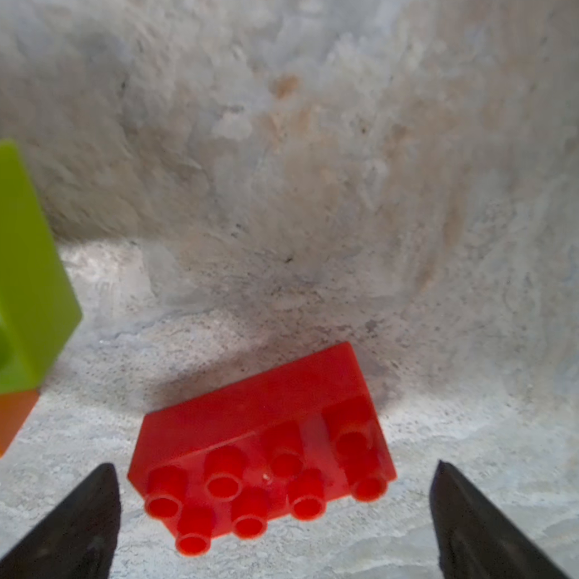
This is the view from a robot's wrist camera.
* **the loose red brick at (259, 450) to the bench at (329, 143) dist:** 69 mm
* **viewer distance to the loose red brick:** 92 mm
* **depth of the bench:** 81 mm
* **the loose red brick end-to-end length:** 59 mm
